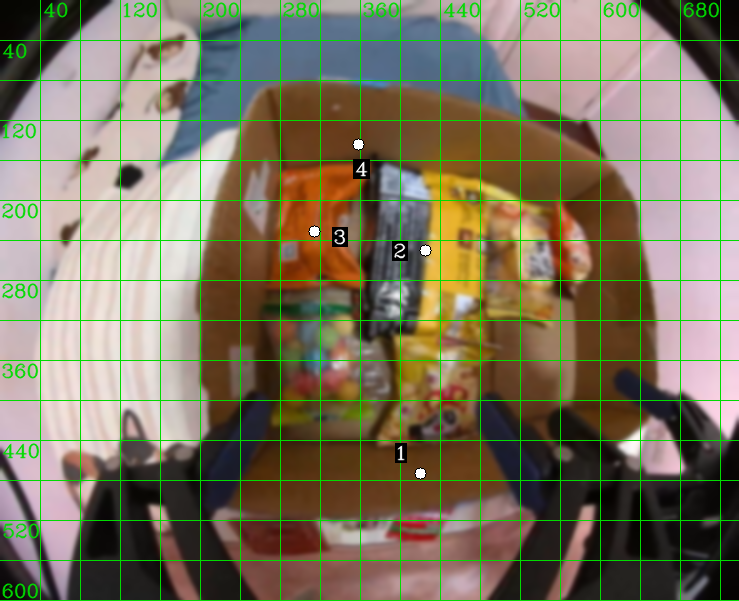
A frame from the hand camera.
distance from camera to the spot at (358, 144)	21.1 cm.
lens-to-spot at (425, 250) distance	21.3 cm.
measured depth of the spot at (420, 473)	15.2 cm.
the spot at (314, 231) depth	21.0 cm.
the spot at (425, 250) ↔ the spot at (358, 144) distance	10.6 cm.
